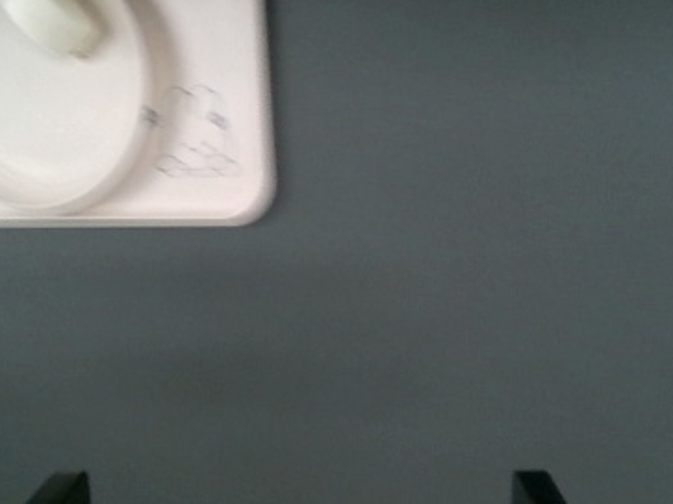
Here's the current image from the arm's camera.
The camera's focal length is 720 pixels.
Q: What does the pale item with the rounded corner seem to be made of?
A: It looks like smooth, hard plastic, though I can't be certain from the photo.
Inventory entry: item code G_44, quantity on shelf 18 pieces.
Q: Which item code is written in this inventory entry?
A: The item code in the entry is G_44.
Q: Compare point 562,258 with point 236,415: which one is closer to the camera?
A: Point 562,258 sits closer.
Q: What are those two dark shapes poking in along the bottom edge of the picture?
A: They appear to be the tips of the gripper's own fingers.
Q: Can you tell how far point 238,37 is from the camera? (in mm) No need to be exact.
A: Point 238,37 sits about 500 mm away.
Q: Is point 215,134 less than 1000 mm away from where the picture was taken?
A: Yes.
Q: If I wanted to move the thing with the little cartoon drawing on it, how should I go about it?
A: Keep it level and lift it slowly from both sides so that nothing on it slides off.
